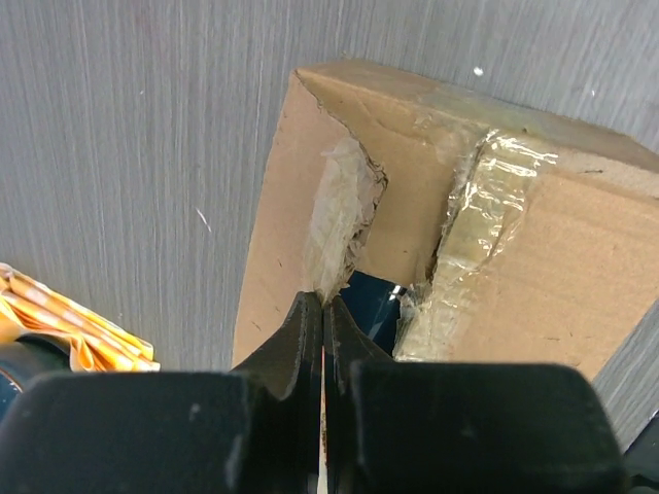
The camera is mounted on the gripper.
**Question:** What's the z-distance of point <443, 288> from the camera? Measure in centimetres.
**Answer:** It's 17.6 centimetres away.

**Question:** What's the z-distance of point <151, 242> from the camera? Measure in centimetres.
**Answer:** It's 38.0 centimetres away.

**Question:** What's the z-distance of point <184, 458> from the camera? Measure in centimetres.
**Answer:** It's 3.0 centimetres away.

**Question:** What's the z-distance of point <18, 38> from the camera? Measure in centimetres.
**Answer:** It's 33.9 centimetres away.

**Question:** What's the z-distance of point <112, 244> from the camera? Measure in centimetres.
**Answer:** It's 39.8 centimetres away.

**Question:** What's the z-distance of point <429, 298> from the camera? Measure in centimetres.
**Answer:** It's 18.0 centimetres away.

